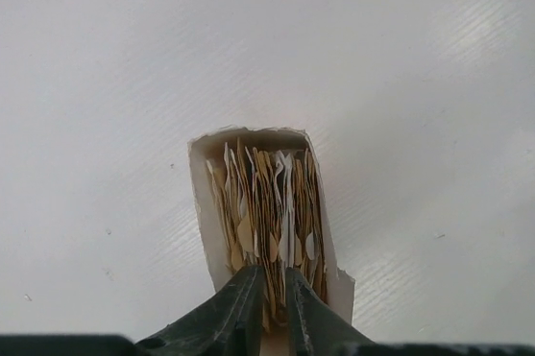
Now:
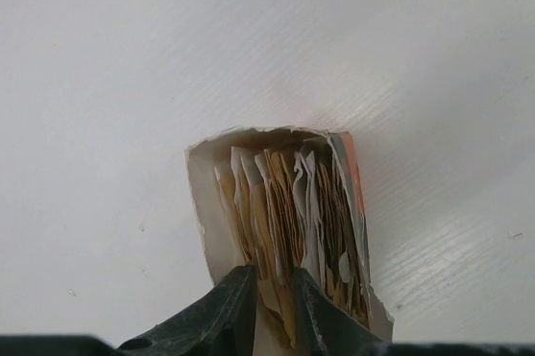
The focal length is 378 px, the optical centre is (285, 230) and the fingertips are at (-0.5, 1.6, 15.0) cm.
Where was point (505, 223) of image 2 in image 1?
[431, 225]
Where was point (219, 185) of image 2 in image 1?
[211, 175]
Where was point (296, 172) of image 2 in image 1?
[277, 166]
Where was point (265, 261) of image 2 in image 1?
[248, 242]
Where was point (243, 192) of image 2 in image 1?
[233, 181]
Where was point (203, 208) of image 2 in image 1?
[199, 192]
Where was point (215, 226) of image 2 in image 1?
[208, 208]
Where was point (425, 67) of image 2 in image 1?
[366, 97]
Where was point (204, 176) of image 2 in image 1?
[199, 166]
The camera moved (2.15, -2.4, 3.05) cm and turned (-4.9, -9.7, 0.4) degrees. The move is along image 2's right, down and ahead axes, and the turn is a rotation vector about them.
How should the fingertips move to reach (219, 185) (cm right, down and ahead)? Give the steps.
Same point in image 1: (211, 175)
Lens distortion: small
With the camera's turn undone = (211, 175) rotated by (4.9, 9.7, -0.4) degrees = (275, 143)
Shift in x = 275 - 219 = 56 px
Pixels from centre = 275 - 285 = -10 px
Depth = (focal length * move right - pixels from centre * move ahead) / shift = (378 * 2.15 - (-10) * 3.05) / 56 = (812.7 - (-30.5)) / 56 = 843.2 / 56 = 15.1 cm
Right of the camera = (x - centre x) * depth / focal length = (219 - 285) * 15.1 / 378 = -2.6 cm
Down from the camera = (y - centre y) * depth / focal length = (185 - 230) * 15.1 / 378 = -1.8 cm
From the fingertips = (right, down, depth) - fingertips = (-2.6, -1.8, 15.1) - (-0.5, 1.6, 15.0) = (-2.1, -3.4, 0.1) cm
If I closed now, would that point be between the fingertips? no
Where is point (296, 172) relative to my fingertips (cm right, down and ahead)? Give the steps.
Same point in image 1: (277, 166)
Lens distortion: small
With the camera's turn undone = (277, 166) rotated by (4.9, 9.7, -0.4) degrees = (341, 131)
Shift in x = 341 - 296 = 45 px
Pixels from centre = 341 - 285 = 56 px
Depth = (focal length * move right - pixels from centre * move ahead) / shift = (378 * 2.15 - 56 * 3.05) / 45 = (812.7 - 170.8) / 45 = 641.9 / 45 = 14.3 cm
Right of the camera = (x - centre x) * depth / focal length = (296 - 285) * 14.3 / 378 = 0.4 cm
Down from the camera = (y - centre y) * depth / focal length = (172 - 230) * 14.3 / 378 = -2.2 cm
From the fingertips = (right, down, depth) - fingertips = (0.4, -2.2, 14.3) - (-0.5, 1.6, 15.0) = (0.9, -3.8, -0.7) cm
If I closed now, would that point be between the fingertips? no
